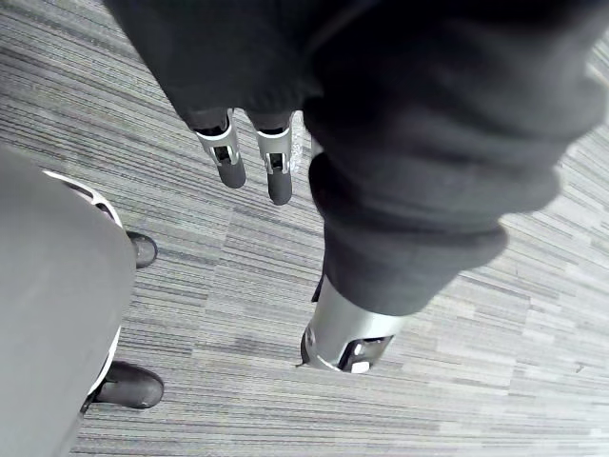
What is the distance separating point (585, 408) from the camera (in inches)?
39.99

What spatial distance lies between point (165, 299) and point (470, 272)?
741mm

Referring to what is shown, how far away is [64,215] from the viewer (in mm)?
134

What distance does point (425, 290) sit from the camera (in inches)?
4.11

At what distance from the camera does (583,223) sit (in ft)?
3.005

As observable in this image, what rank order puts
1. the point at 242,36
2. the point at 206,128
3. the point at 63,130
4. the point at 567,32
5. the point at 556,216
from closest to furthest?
1. the point at 567,32
2. the point at 242,36
3. the point at 206,128
4. the point at 63,130
5. the point at 556,216

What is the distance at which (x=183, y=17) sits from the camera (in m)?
0.068

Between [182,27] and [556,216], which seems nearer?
[182,27]

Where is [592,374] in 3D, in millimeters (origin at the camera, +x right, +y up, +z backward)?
(997, -489, -1009)

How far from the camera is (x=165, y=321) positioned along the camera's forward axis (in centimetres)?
54.1

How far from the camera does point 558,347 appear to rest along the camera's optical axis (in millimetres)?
923

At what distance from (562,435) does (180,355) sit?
1293mm

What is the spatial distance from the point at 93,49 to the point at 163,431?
681mm

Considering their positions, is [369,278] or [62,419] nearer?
[369,278]

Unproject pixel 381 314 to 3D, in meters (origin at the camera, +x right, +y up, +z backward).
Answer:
(0.026, -0.029, -0.110)

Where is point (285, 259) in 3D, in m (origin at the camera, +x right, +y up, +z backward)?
(-0.058, -0.044, -0.589)

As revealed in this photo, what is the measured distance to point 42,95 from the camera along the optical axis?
44.4 cm

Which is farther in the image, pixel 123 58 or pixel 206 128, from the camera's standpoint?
pixel 123 58

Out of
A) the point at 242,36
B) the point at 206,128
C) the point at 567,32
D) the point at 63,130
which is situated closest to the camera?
the point at 567,32

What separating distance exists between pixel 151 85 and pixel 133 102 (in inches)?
1.72

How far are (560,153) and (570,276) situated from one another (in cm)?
115.0

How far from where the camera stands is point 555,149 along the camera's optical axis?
6.3cm

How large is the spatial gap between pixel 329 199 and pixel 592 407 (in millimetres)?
1536
